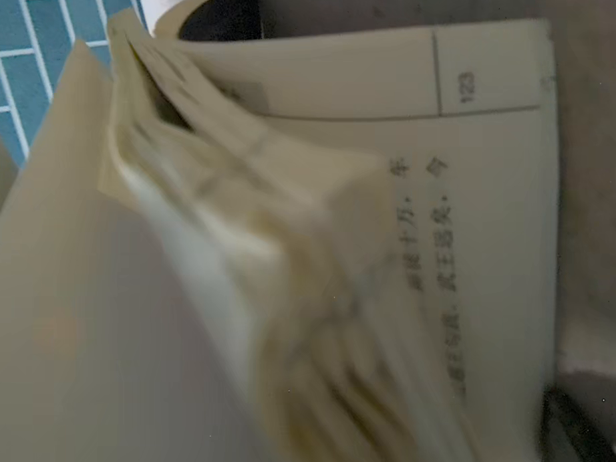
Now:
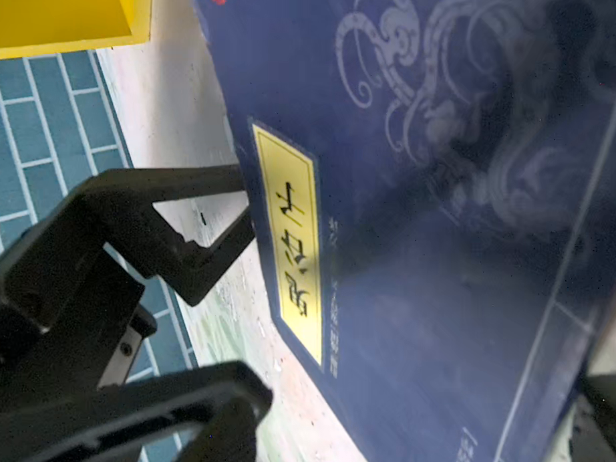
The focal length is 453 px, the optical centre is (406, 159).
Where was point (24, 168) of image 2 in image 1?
[30, 2]
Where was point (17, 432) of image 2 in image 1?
moved
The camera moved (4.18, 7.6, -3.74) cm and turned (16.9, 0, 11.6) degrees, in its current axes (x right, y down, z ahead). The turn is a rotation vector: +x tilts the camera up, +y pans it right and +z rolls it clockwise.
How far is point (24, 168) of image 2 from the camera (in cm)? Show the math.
Same point in image 1: (30, 2)
Lens distortion: small, but non-square pixels can throw off triangulation
Depth ≈ 63.4 cm
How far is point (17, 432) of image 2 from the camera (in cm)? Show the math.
Same point in image 1: it moved, so can't triangulate
Depth ≈ 6.9 cm
